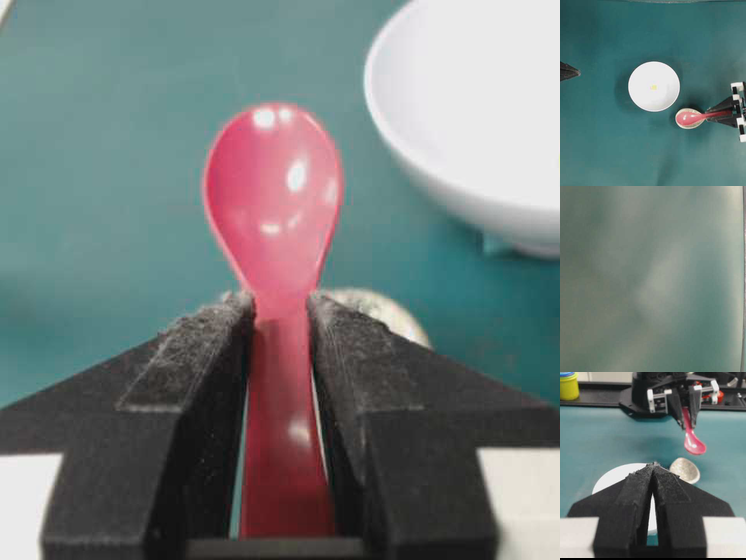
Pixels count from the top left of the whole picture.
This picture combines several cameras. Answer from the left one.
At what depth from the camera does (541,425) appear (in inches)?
3.25

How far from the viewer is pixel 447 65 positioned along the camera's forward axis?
0.34 metres

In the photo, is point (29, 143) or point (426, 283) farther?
point (29, 143)

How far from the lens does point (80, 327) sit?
0.33 meters

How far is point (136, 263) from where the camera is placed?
1.133 feet

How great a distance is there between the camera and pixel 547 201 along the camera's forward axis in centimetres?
24.0

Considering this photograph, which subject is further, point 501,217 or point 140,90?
point 140,90

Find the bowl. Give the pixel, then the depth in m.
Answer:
(508,81), 0.346 m

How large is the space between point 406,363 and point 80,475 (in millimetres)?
48

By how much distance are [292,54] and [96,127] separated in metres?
0.12

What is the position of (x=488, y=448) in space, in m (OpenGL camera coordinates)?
(0.022, -0.018, -0.079)

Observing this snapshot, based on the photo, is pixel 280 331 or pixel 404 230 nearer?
pixel 280 331

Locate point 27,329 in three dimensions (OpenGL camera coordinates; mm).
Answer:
(-109, -22, -330)

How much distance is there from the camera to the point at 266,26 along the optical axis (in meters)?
0.46

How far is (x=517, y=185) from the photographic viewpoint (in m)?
0.32

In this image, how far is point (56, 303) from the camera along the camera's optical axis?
0.34m

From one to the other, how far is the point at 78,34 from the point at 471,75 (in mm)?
271

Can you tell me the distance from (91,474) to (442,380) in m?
0.05
